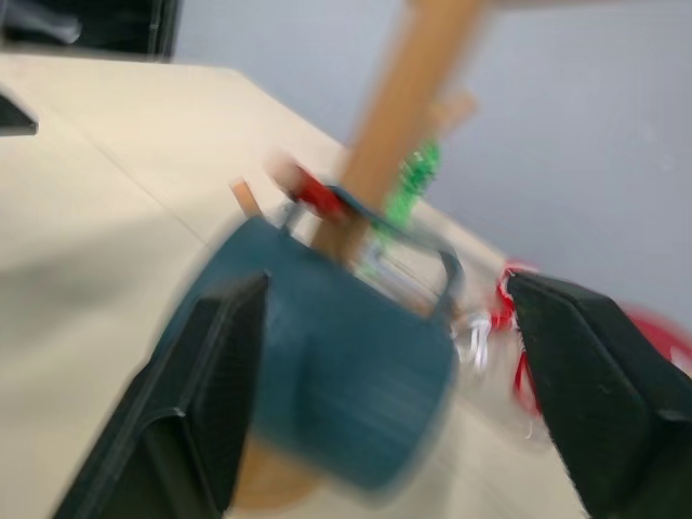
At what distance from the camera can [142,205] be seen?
390 mm

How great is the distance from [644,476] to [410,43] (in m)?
0.147

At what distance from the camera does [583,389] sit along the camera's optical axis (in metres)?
0.071

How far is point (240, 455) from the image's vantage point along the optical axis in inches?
3.21

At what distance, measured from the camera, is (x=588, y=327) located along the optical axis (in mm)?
71

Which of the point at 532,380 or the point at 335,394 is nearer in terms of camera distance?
the point at 532,380

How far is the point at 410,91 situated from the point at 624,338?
0.406 feet

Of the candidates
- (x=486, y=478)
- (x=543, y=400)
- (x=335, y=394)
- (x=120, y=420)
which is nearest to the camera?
(x=120, y=420)

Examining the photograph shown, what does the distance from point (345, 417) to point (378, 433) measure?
1.2cm

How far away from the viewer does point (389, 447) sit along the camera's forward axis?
13.9cm

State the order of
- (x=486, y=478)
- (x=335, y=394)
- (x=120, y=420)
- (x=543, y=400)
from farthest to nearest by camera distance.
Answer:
(x=486, y=478), (x=335, y=394), (x=543, y=400), (x=120, y=420)

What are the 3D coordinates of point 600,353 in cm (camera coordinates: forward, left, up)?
(6.7, -4.1, -1.5)

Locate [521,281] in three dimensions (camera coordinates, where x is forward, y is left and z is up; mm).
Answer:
(95, -41, -5)

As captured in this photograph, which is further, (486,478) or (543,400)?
(486,478)

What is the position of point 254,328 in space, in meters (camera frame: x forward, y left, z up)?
(0.090, 0.018, -0.014)

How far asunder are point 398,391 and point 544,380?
0.218ft

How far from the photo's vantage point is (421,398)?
145 millimetres

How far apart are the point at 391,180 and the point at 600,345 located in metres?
0.125

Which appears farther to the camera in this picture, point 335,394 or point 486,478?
point 486,478

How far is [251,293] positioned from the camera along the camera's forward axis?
3.45 inches

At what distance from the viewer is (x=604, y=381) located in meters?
0.066

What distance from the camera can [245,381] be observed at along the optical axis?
3.26 inches
